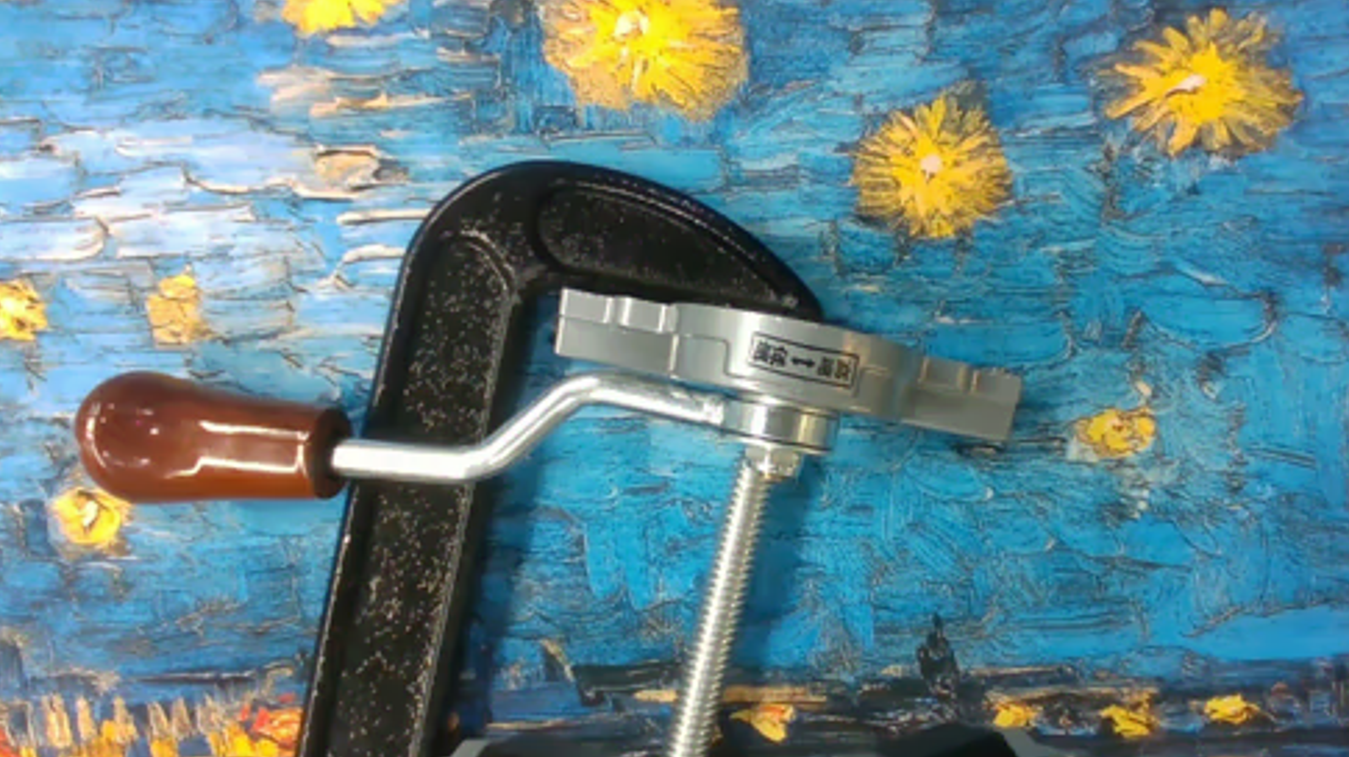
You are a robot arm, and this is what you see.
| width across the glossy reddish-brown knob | 3cm |
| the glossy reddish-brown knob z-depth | 38cm |
